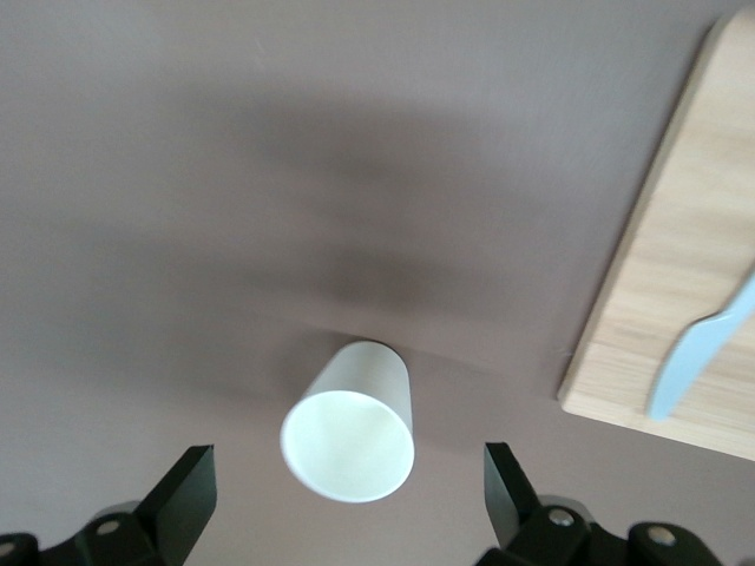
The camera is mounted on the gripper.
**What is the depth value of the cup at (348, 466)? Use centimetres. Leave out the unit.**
28.0

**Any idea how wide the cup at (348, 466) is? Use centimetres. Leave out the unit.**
7.1

